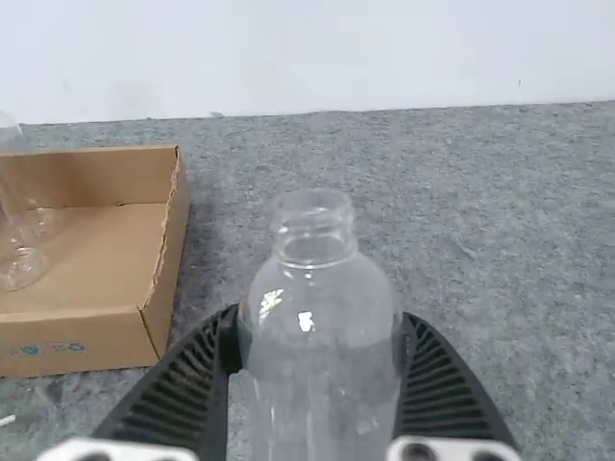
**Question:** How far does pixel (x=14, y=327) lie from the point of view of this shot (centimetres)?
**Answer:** 20.7 centimetres

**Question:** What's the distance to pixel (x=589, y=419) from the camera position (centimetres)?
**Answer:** 22.2 centimetres

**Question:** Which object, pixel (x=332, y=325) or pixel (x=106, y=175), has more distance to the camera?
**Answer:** pixel (x=106, y=175)

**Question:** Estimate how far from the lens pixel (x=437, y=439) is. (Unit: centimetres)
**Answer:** 8.0 centimetres

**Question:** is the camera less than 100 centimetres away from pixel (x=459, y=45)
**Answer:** yes

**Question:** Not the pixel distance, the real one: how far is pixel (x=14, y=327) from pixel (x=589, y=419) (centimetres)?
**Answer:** 28.9 centimetres

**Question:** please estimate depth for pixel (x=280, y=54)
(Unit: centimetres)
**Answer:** 40.9 centimetres

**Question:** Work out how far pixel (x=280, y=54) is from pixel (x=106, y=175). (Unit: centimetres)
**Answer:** 19.4 centimetres

